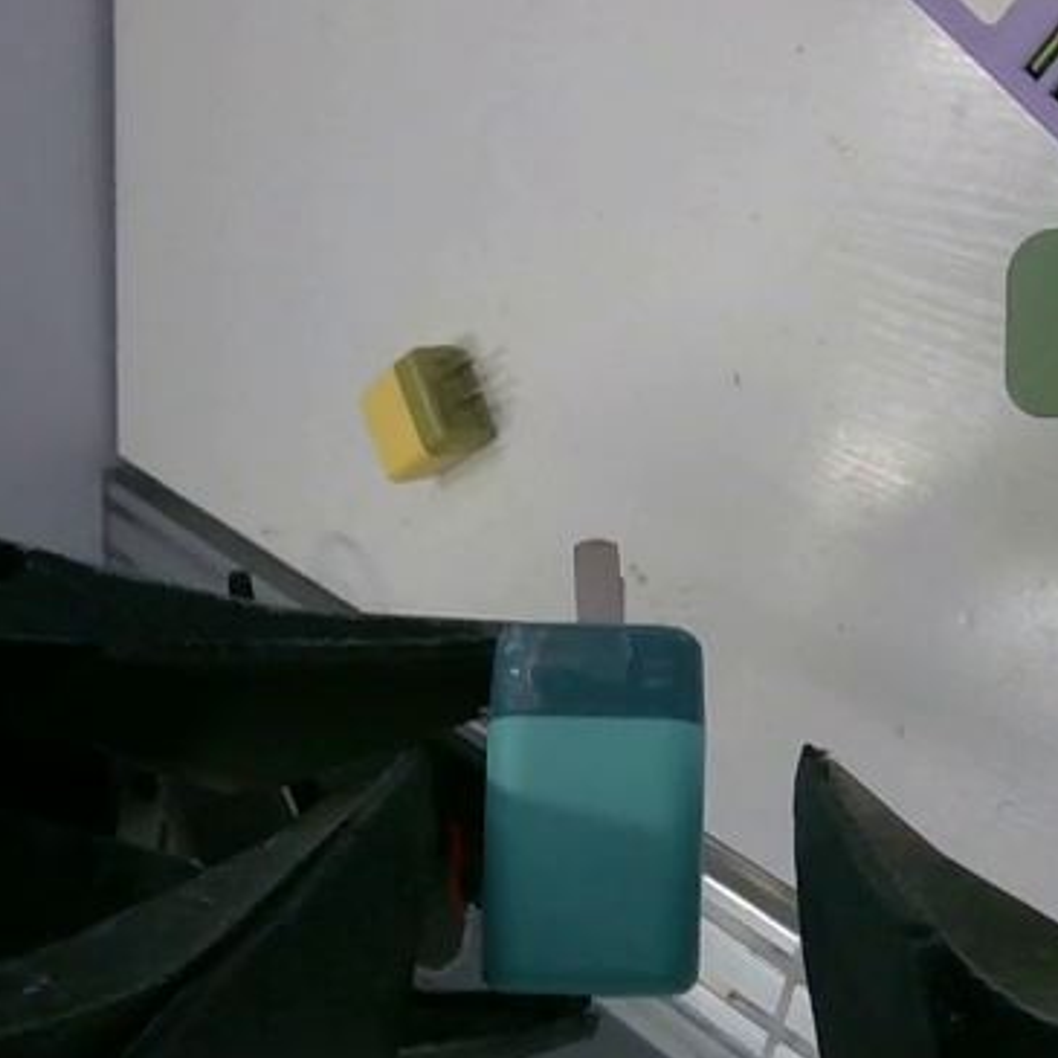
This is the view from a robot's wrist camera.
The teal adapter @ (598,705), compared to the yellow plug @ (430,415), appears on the right side in the image.
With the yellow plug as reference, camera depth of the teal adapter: closer.
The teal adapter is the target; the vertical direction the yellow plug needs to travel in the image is down.
